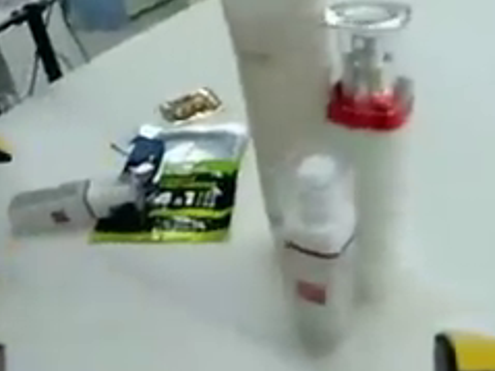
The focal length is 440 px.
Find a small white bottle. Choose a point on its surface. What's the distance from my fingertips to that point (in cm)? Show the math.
Where the fingertips would meet: at (255, 328), depth: about 12.8 cm
Small white bottle: at (322, 210), depth: about 17.3 cm
Forward = object depth - fingertip depth = 17.3 - 12.8 = 4.5 cm
Right of the fingertips: about 3.1 cm
Down from the fingertips: about -3.1 cm
Straight-line distance = sqrt(forward^2 + right^2 + down^2) = sqrt(4.5^2 + 3.1^2 + (-3.1)^2) = 6.3 cm
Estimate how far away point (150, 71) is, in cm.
61.7
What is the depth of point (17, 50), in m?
1.933
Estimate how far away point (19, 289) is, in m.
0.303
